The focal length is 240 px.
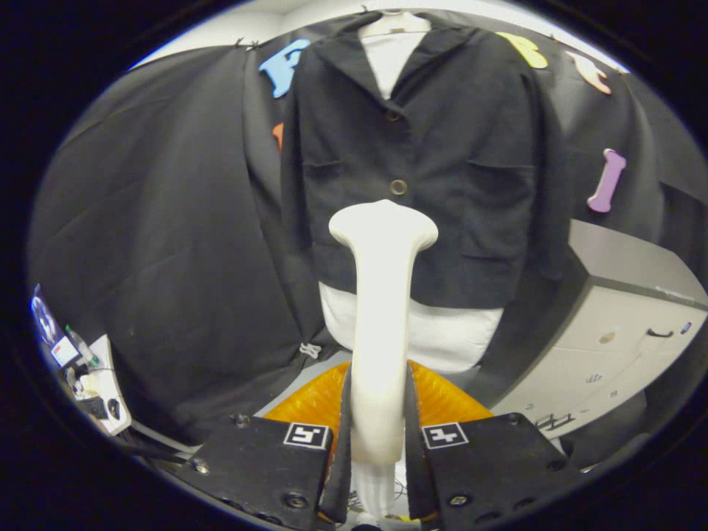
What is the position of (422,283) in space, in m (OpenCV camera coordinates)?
(0.101, 0.031, 0.344)

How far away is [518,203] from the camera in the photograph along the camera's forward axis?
0.239 metres

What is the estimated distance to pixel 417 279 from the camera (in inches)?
13.61

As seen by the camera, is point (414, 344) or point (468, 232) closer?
point (468, 232)

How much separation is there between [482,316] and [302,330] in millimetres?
1352

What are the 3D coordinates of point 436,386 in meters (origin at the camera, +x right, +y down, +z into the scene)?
(0.040, 0.071, 0.101)

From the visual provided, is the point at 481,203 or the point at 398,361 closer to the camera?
the point at 398,361

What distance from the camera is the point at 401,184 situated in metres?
0.302

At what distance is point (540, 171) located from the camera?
24.0 cm

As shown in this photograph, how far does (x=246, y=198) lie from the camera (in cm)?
88.5

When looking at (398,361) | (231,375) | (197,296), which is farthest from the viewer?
(231,375)

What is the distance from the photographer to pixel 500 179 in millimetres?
237

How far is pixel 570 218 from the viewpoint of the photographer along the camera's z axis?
228 millimetres

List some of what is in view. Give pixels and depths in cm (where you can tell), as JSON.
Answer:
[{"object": "black buttoned jacket", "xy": [420, 169], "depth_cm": 28.5}, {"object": "white garment steamer", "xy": [381, 310], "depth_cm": 13.2}, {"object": "white mannequin torso", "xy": [449, 338], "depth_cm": 35.6}, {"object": "white cabinet", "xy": [611, 332]}]

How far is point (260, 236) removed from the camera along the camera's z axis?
1.001 meters

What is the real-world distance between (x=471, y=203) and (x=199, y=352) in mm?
1221

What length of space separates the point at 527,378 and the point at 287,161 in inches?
27.68

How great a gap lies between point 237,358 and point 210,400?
15.49 inches
